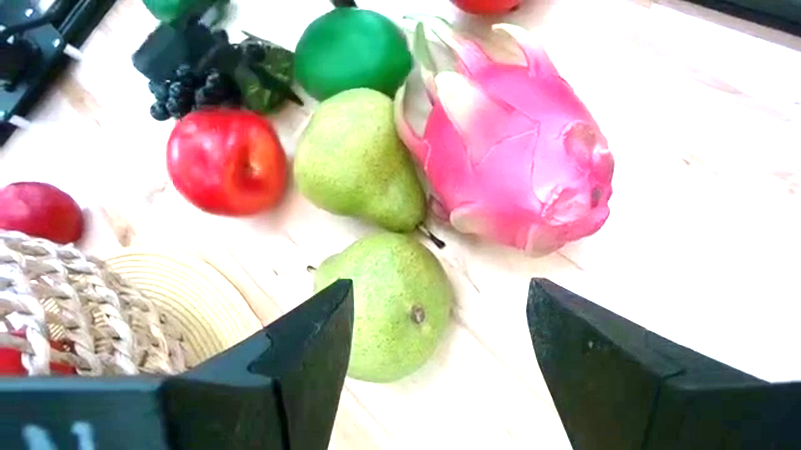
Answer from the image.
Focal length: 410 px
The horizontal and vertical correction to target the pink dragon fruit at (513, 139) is 3.6 cm right and 3.0 cm up.
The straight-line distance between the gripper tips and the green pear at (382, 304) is 9.4 cm.
